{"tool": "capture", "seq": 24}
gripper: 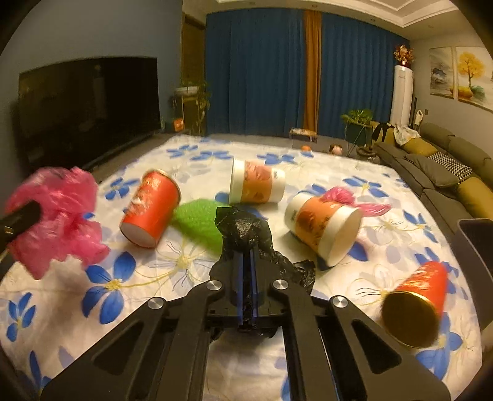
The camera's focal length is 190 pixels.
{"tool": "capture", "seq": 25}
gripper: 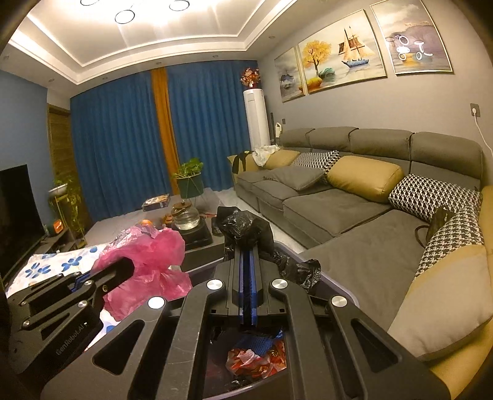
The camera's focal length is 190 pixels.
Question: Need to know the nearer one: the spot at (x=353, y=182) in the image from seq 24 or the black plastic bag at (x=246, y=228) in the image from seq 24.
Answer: The black plastic bag at (x=246, y=228) in the image from seq 24

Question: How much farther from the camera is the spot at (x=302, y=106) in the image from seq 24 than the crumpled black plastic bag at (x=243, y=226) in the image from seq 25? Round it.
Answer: 106 in

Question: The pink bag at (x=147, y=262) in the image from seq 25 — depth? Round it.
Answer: 6 in

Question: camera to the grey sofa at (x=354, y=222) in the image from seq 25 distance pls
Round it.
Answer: 38 in

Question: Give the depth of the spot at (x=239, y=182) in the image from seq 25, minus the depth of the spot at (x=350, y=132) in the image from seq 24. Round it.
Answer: 57 in

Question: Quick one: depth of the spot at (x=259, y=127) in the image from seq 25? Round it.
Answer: 121 in

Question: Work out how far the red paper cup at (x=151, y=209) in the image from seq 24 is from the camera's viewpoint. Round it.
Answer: 8 in

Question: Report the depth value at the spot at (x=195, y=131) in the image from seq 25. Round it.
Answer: 122 in

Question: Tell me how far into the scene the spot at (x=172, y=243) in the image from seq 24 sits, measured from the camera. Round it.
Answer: 9 in

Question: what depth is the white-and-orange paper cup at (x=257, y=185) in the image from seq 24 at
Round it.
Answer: 11 in

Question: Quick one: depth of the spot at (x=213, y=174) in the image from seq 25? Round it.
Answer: 134 in

